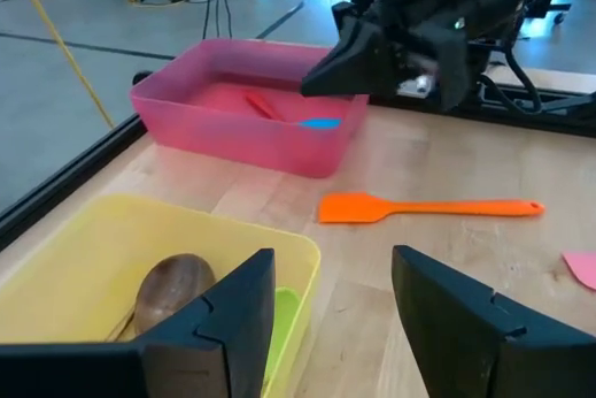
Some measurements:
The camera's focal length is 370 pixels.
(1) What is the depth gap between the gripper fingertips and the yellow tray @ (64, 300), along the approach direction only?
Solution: 0.131 m
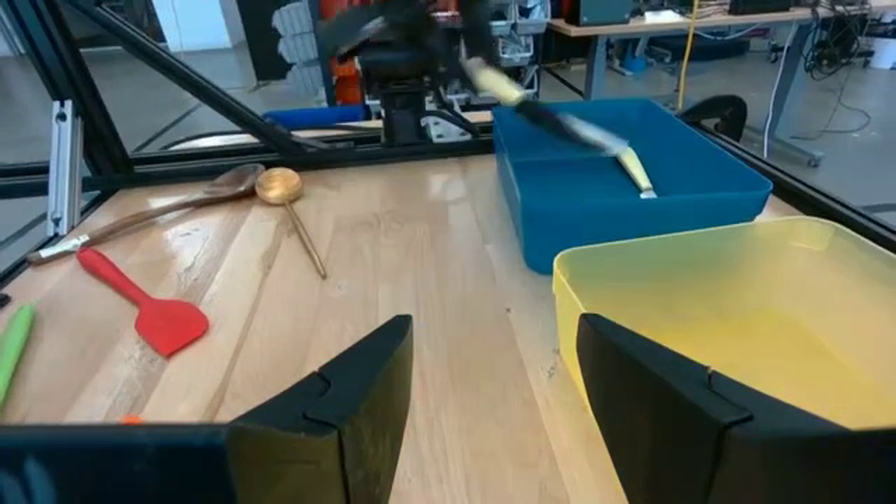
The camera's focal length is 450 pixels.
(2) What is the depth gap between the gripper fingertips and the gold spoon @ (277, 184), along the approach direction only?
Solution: 0.393 m
